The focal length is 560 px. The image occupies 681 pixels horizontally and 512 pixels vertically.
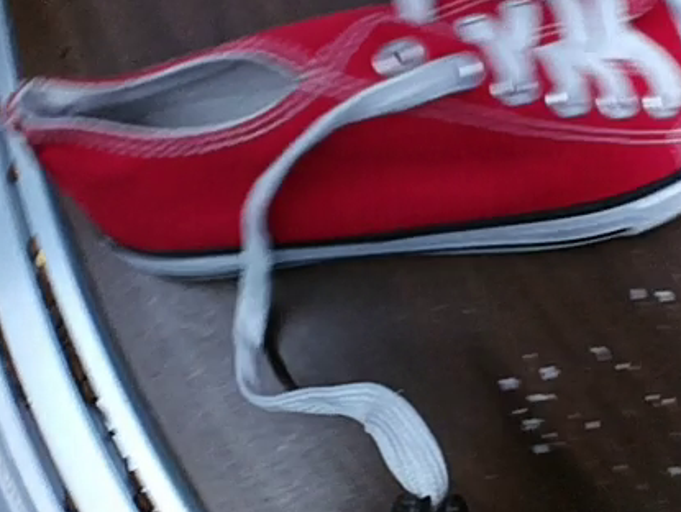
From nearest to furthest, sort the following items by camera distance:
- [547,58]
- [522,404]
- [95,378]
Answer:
[547,58] → [522,404] → [95,378]

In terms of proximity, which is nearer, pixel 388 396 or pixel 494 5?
pixel 494 5

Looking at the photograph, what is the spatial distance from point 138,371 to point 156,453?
0.029m

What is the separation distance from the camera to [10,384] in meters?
0.188

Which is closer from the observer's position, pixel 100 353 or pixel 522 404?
pixel 522 404

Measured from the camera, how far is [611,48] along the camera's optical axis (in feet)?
0.457

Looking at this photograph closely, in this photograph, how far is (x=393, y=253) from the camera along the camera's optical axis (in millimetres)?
178

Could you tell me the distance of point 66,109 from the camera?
0.135 metres

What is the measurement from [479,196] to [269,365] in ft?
0.280

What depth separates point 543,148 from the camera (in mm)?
136

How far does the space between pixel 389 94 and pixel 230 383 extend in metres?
0.106

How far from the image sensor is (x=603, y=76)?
133mm

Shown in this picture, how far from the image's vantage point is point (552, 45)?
5.47 inches

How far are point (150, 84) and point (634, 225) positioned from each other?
0.148 m

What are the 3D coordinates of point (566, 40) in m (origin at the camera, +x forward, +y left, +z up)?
(0.141, -0.063, 0.061)

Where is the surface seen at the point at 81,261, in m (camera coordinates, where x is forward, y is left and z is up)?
(0.198, 0.099, -0.003)

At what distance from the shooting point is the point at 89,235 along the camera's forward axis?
200mm

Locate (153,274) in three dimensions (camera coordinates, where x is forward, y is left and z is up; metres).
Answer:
(0.190, 0.066, -0.007)

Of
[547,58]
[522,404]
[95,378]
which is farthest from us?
[95,378]

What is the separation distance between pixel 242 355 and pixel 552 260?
0.347 ft

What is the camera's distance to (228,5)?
0.220m

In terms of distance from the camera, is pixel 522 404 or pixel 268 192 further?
pixel 522 404

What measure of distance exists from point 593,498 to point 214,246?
0.455 ft
